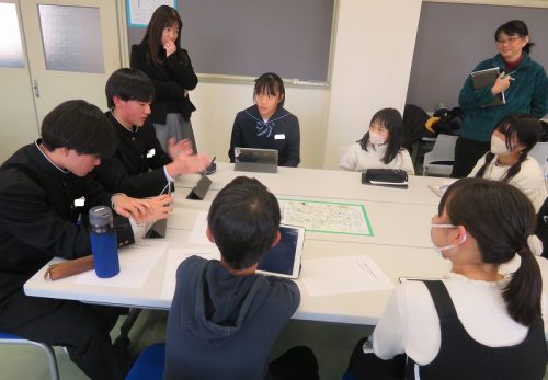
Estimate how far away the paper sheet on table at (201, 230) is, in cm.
161.0
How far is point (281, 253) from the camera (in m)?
1.391
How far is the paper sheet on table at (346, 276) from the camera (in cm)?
137.6
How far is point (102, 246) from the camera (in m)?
1.236
